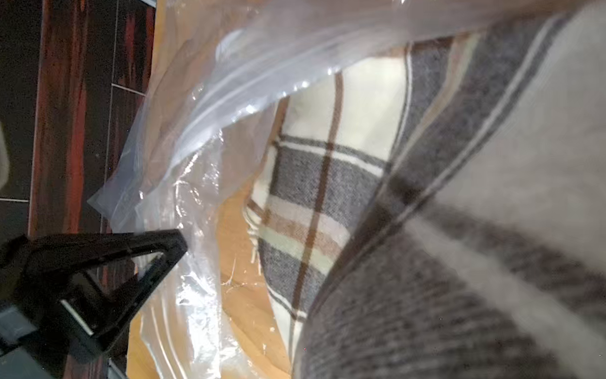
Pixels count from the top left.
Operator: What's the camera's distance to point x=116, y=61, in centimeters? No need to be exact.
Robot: 71 cm.
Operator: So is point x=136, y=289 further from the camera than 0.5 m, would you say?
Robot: No.
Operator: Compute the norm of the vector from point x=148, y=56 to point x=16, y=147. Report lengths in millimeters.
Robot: 294 mm.
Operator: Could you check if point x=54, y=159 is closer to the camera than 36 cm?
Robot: No.
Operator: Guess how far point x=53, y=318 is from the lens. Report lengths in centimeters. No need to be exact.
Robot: 19 cm.
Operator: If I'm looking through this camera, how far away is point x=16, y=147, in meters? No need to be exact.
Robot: 0.61 m.
